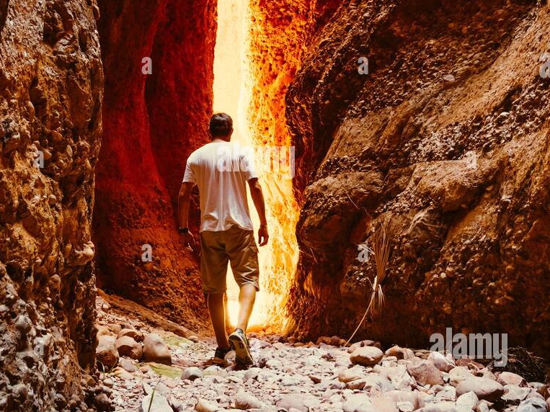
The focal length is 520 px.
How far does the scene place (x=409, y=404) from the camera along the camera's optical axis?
2.71 meters

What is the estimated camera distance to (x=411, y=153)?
477 centimetres

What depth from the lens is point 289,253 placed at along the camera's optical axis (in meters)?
10.4

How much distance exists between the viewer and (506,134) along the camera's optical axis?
3745 millimetres

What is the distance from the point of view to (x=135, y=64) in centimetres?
803

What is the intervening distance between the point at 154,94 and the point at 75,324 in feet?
23.5

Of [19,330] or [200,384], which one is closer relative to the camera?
[19,330]

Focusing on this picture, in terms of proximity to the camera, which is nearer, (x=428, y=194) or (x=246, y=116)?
(x=428, y=194)

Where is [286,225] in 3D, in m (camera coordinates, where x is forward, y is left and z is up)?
(10.61, -0.23, -0.40)

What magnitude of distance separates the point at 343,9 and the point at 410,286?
12.8 ft

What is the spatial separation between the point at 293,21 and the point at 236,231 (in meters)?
7.77

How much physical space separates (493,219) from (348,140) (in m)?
2.29

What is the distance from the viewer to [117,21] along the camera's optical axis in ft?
23.6

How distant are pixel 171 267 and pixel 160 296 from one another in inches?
23.1

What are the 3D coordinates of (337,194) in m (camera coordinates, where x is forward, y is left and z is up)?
(5.33, -0.63, 0.11)

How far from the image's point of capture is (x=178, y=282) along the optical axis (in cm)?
807

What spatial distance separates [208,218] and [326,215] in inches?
57.6

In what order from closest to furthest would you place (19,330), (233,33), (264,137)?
1. (19,330)
2. (264,137)
3. (233,33)

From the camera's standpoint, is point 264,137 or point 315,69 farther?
point 264,137

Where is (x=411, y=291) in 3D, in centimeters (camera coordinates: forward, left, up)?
(421, -107, -67)

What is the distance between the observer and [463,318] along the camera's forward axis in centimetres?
367

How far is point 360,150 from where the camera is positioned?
5340mm

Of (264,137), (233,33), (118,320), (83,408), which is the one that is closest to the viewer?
(83,408)
